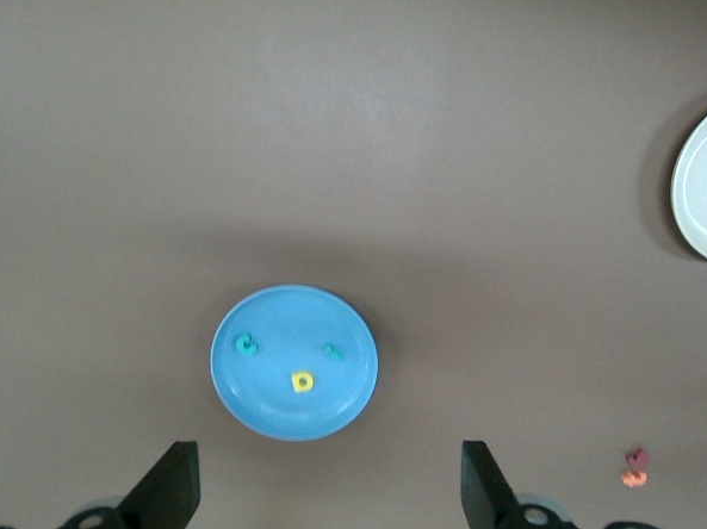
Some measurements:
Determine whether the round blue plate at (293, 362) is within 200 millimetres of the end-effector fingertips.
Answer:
no
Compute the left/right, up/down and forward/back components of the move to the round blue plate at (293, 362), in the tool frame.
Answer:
72 millimetres to the left; 77 millimetres down; 399 millimetres forward
